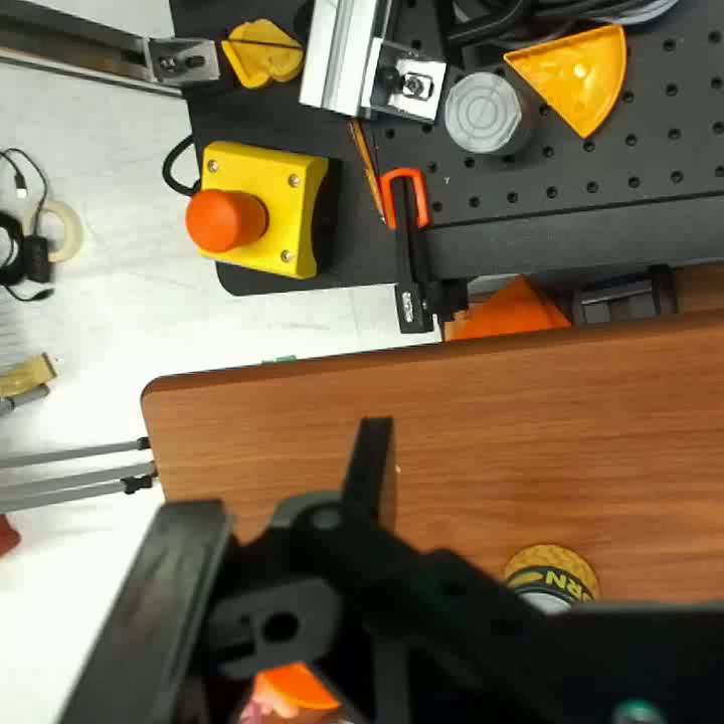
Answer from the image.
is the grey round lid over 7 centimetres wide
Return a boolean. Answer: false
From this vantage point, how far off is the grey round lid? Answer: The grey round lid sits about 42.6 centimetres away.
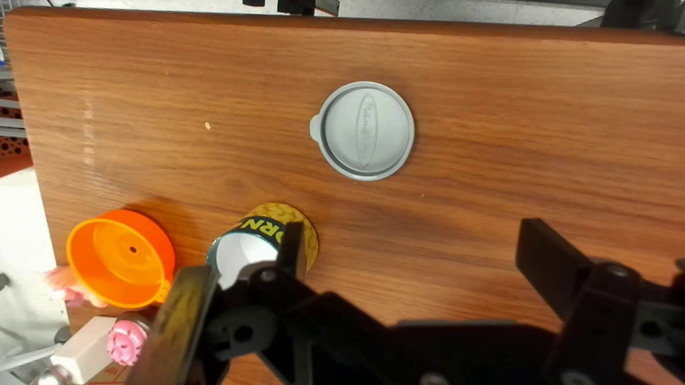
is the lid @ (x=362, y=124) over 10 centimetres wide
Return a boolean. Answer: false
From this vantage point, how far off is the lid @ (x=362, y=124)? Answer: The lid @ (x=362, y=124) sits about 26.1 centimetres away.
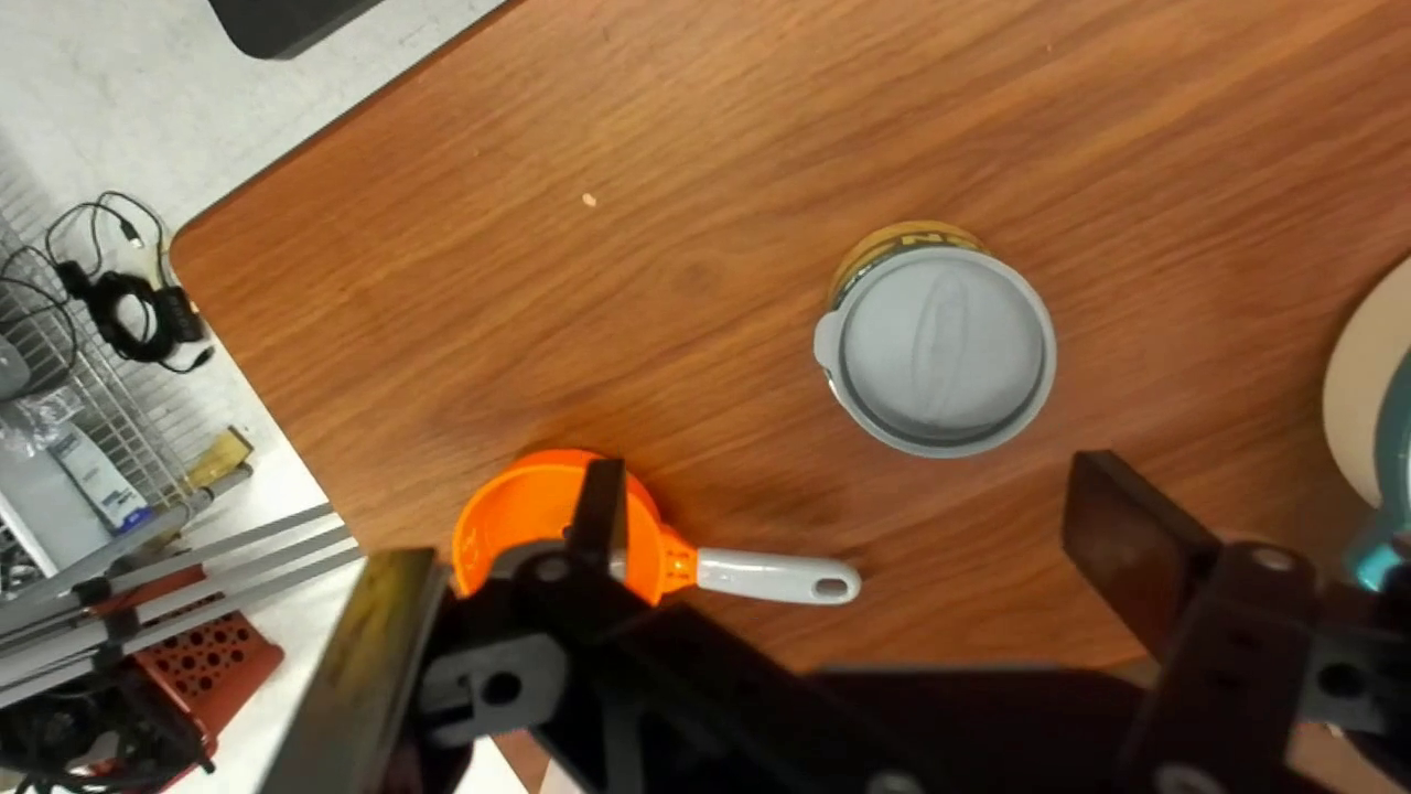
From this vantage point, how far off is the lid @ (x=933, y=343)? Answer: The lid @ (x=933, y=343) sits about 24.4 centimetres away.
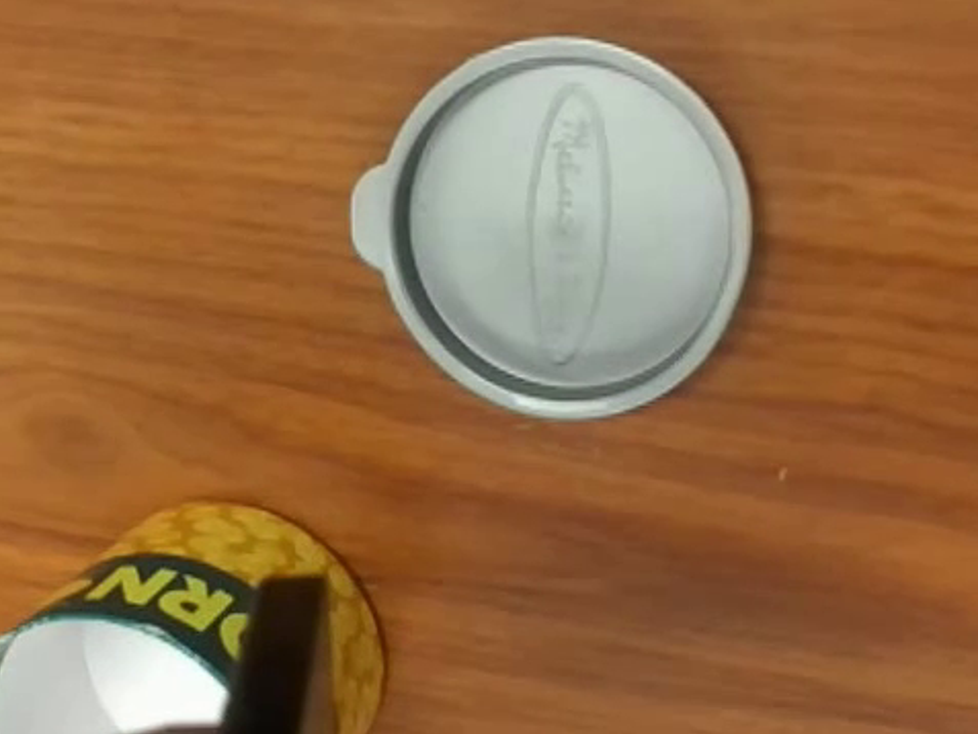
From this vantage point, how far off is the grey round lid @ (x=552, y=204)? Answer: The grey round lid @ (x=552, y=204) sits about 26.1 centimetres away.
